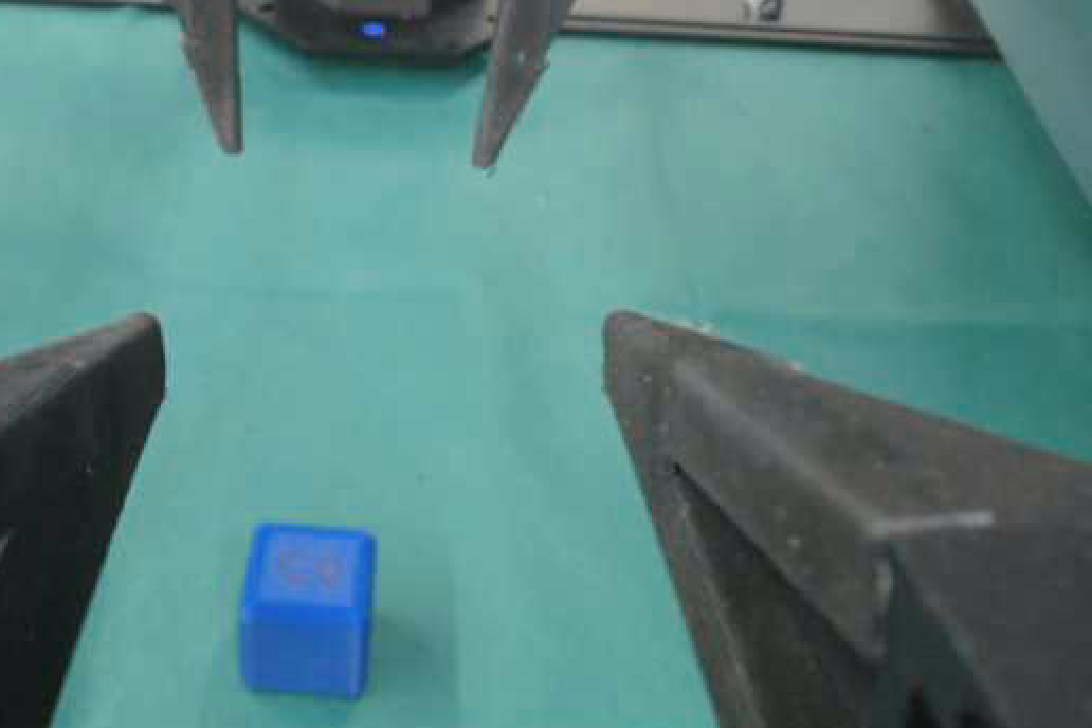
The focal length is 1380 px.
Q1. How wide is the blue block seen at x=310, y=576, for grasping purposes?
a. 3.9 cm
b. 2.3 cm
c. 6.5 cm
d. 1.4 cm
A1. a

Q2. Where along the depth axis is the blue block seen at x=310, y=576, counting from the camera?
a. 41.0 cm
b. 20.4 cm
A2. a

